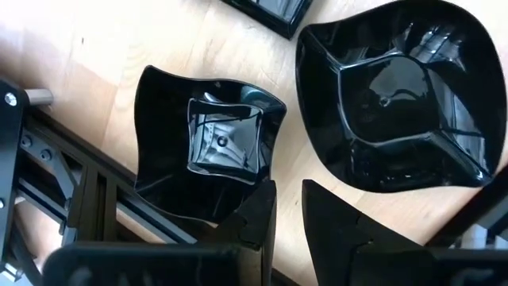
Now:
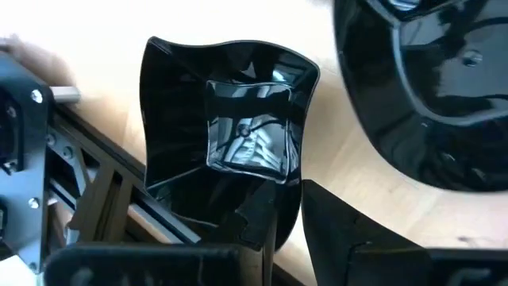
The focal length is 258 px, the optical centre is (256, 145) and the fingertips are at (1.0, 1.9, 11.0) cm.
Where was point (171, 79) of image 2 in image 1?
[162, 100]
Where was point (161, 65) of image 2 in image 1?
[154, 88]
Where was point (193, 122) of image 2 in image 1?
[177, 134]
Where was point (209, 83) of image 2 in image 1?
[193, 101]
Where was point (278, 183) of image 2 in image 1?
[249, 184]
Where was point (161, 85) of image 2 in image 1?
[153, 104]
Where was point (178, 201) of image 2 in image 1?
[164, 199]
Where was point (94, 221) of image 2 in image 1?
[88, 219]
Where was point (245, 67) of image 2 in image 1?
[225, 93]
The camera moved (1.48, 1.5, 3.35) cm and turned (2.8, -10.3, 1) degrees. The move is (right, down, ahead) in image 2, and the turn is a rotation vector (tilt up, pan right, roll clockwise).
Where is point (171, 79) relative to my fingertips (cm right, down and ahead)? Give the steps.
Same point in image 1: (162, 100)
Lens distortion: small
With the camera's turn undone = (162, 100) rotated by (-2.8, 10.3, -1) degrees = (212, 116)
Disparity in x = 212 - 171 = 41 px
Pixels from centre = 212 - 256 = -44 px
Depth = (focal length * move right - pixels from centre * move ahead) / disparity = (258 * 1.48 - (-44) * 3.35) / 41 = (381.84 - (-147.4)) / 41 = 529.24 / 41 = 12.9 cm
Right of the camera = (x - centre x) * depth / focal length = (171 - 256) * 12.9 / 258 = -4.2 cm
Down from the camera = (y - centre y) * depth / focal length = (79 - 145) * 12.9 / 258 = -3.3 cm
From the fingertips = (right, down, depth) - fingertips = (-4.2, -3.3, 12.9) - (1.0, 1.9, 11.0) = (-5.2, -5.2, 1.9) cm
Would the fingertips close on that exact spot? no
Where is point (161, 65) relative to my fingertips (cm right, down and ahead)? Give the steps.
Same point in image 1: (154, 88)
Lens distortion: small
With the camera's turn undone = (154, 88) rotated by (-2.8, 10.3, -1) degrees = (204, 105)
Disparity in x = 204 - 161 = 43 px
Pixels from centre = 204 - 256 = -52 px
Depth = (focal length * move right - pixels from centre * move ahead) / disparity = (258 * 1.48 - (-52) * 3.35) / 43 = (381.84 - (-174.2)) / 43 = 556.04 / 43 = 12.9 cm
Right of the camera = (x - centre x) * depth / focal length = (161 - 256) * 12.9 / 258 = -4.8 cm
Down from the camera = (y - centre y) * depth / focal length = (65 - 145) * 12.9 / 258 = -4.0 cm
From the fingertips = (right, down, depth) - fingertips = (-4.8, -4.0, 12.9) - (1.0, 1.9, 11.0) = (-5.8, -5.9, 1.9) cm
Would the fingertips close on that exact spot? no
